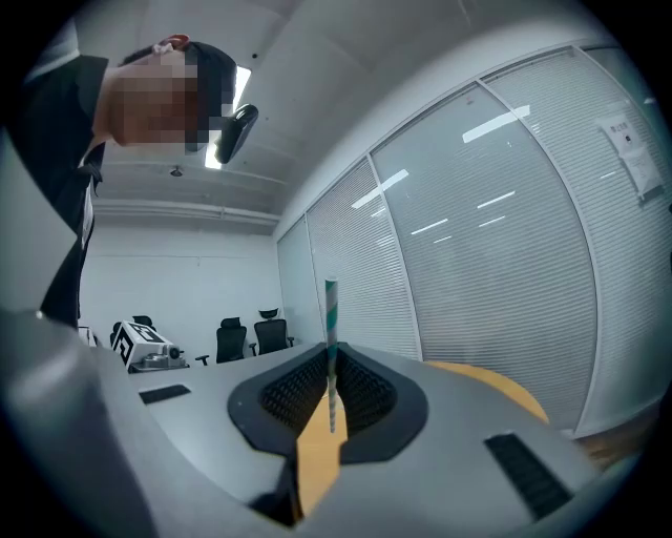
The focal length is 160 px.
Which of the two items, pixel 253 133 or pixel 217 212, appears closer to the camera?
pixel 253 133

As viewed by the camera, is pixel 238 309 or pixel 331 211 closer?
pixel 331 211

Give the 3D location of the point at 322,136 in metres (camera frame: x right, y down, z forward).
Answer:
(-0.191, -1.776, 1.783)

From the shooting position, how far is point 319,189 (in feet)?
5.979

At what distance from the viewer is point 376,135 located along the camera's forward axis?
117.4 cm

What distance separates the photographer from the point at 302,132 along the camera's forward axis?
198.0cm

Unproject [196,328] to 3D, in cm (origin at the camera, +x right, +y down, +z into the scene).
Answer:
(-219.0, 95.1, 191.7)

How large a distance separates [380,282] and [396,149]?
1.076 m

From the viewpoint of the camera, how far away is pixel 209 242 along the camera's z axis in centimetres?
233.0

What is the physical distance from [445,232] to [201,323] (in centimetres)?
320.9

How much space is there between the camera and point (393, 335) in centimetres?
113.0

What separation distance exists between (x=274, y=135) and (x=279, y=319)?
9.802ft

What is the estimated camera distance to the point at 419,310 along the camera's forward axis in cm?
98.0

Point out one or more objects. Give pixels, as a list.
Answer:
- straw [330, 310]

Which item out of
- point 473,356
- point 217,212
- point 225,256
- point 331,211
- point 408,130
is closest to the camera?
point 473,356

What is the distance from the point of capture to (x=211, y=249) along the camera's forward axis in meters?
2.330

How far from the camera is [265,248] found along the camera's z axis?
2883mm

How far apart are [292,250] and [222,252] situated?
1326mm
